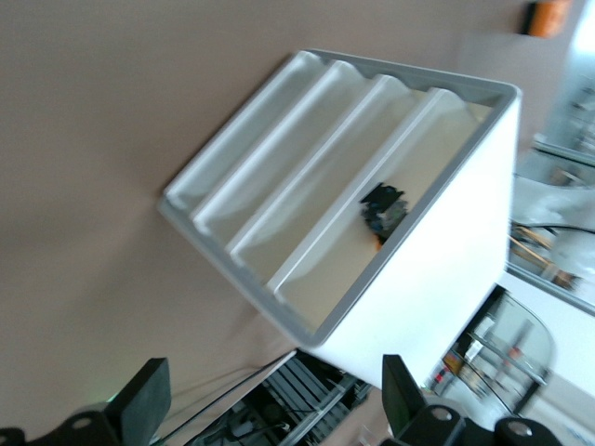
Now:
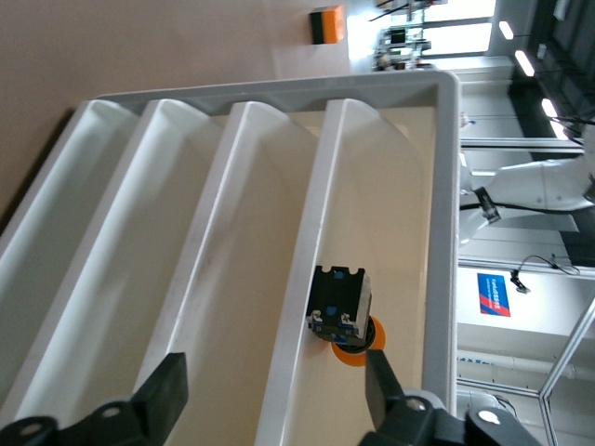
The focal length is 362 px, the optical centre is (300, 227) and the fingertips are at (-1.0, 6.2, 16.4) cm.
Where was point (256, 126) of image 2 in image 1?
[388, 92]
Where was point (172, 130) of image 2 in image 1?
[340, 81]
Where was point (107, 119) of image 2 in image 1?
[308, 64]
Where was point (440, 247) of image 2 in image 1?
[437, 185]
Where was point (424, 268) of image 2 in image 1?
[422, 194]
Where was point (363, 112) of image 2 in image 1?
[454, 101]
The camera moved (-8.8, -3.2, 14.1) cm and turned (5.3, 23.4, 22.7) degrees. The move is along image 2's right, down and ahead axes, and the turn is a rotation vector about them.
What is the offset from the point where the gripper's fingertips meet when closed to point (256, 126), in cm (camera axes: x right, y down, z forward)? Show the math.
In image 1: (388, 92)
Lens distortion: small
Without the rotation = (388, 92) rotated by (-5.3, -23.4, -22.7) degrees = (190, 133)
Parallax in x = 190 - 256 = -66 px
Pixels from centre = 190 - 300 = -110 px
Depth = (focal length * move right - pixels from centre * move ahead) / parallax = (362 * (-8.8) - (-110) * 14.1) / (-66) = (-3185.6 - (-1551)) / (-66) = -1634.6 / (-66) = 24.8 cm
Right of the camera = (x - centre x) * depth / focal length = (256 - 300) * 24.8 / 362 = -3.0 cm
Down from the camera = (y - centre y) * depth / focal length = (126 - 227) * 24.8 / 362 = -6.9 cm
From the fingertips = (right, down, depth) - fingertips = (-3.0, -6.9, 24.8) - (-1.0, 6.2, 16.4) = (-2.0, -13.1, 8.4) cm
Between the fingers? no
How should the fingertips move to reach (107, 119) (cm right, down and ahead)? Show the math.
In image 1: (308, 64)
Lens distortion: small, but there's too little parallax to triangulate reliably
Estimated depth: about 28.1 cm
Right of the camera: about -15.2 cm
Down from the camera: about -8.5 cm
From the fingertips = (right, down, depth) - fingertips = (-15.2, -8.5, 28.1) - (-1.0, 6.2, 16.4) = (-14.2, -14.7, 11.7) cm
Between the fingers? no
